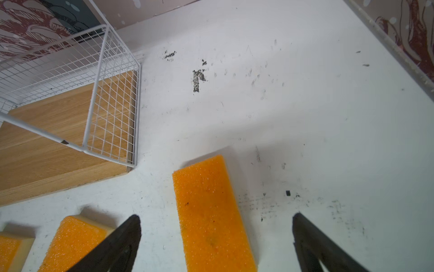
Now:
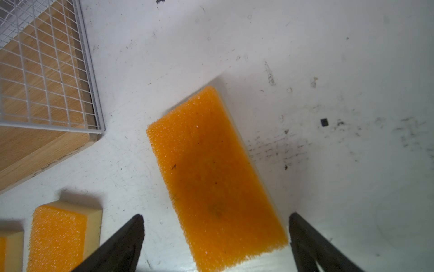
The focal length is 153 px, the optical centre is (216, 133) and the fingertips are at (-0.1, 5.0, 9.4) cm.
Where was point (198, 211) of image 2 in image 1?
[198, 240]
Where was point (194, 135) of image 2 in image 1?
[204, 184]
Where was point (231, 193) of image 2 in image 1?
[223, 230]
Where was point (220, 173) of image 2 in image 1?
[217, 215]
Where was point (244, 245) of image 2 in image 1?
[226, 270]
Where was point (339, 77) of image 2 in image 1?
[298, 166]
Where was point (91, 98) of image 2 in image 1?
[133, 140]
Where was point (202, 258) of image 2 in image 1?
out of view
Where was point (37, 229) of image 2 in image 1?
[60, 236]
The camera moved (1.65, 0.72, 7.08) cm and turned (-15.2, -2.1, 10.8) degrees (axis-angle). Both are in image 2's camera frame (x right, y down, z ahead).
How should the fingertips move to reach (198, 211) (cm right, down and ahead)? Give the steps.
In image 1: (198, 240)
Lens distortion: small, but non-square pixels can throw off triangulation
Depth: about 11.0 cm
Right of the camera: about -1.3 cm
Down from the camera: about 5.2 cm
From the fingertips = (right, down, depth) - fingertips = (-1.3, 5.2, 11.0) - (-0.1, 5.0, 9.4) = (-1.2, 0.2, 1.6) cm
If I closed now, would that point be between the fingertips? maybe
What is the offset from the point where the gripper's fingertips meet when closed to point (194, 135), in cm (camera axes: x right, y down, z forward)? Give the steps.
In image 1: (204, 184)
Lens distortion: small
With the camera's turn undone = (204, 184) rotated by (15.2, 2.1, -10.8) degrees = (216, 143)
Shift in x = 216 - 194 = 22 px
Pixels from centre = 216 - 216 = 0 px
Depth = (focal length * move right - pixels from centre * move ahead) / shift = (153 * 1.65 - 0 * 7.08) / 22 = (252.45 - 0) / 22 = 252.45 / 22 = 11.5 cm
Right of the camera = (x - centre x) * depth / focal length = (194 - 216) * 11.5 / 153 = -1.7 cm
Down from the camera = (y - centre y) * depth / focal length = (135 - 133) * 11.5 / 153 = 0.2 cm
From the fingertips = (right, down, depth) - fingertips = (-1.7, 0.2, 11.5) - (-0.1, 5.0, 9.4) = (-1.6, -4.8, 2.1) cm
If I closed now, would that point be between the fingertips? no
